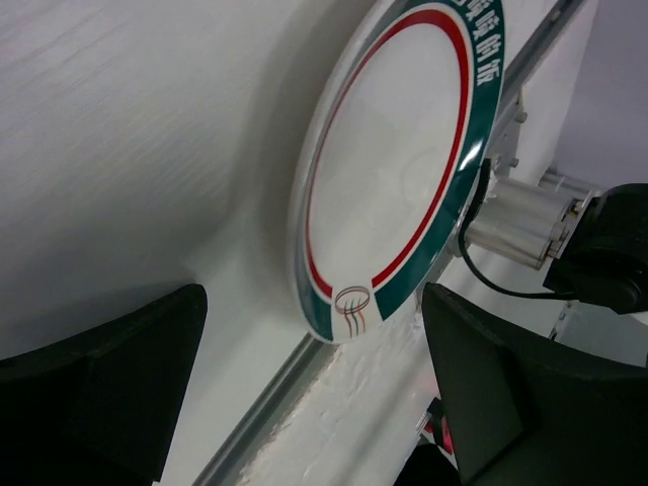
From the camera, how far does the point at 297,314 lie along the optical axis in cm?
21.5

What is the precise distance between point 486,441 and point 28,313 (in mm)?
119

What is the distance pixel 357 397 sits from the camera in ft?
1.128

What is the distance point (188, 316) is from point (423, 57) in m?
0.173

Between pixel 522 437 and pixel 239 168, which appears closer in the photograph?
pixel 522 437

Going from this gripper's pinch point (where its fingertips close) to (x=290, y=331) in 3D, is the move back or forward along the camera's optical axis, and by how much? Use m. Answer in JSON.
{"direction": "forward", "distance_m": 0.067}

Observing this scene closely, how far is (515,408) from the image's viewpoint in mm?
76

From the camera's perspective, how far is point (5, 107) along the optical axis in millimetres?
82

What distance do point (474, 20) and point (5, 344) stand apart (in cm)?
24.7

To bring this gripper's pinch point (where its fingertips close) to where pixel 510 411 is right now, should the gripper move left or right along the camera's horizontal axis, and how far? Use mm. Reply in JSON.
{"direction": "right", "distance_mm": 42}

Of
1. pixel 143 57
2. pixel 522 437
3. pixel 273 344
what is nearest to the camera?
pixel 522 437

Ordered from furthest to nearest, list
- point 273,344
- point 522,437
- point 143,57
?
point 273,344, point 143,57, point 522,437

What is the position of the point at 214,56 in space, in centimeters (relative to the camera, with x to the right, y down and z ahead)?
(-3.3, -5.6, 11.4)

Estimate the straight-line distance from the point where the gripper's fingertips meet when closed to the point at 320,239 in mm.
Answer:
56

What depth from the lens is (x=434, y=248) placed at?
0.999 ft

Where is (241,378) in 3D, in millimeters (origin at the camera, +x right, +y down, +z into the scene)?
(-43, 65, 198)

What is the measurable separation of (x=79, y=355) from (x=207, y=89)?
0.080 m

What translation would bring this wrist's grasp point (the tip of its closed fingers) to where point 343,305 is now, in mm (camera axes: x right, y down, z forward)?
(16, 17, 85)

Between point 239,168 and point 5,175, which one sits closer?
point 5,175

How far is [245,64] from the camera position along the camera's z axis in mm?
124

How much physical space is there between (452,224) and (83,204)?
26.3 centimetres

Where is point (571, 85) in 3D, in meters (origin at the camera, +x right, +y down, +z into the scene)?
(0.316, -0.211, 0.506)

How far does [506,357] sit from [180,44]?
11.1cm

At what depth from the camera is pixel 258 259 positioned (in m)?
0.170

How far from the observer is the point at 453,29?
21.1 centimetres

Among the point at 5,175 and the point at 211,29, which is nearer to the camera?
the point at 5,175

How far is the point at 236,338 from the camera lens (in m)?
0.181
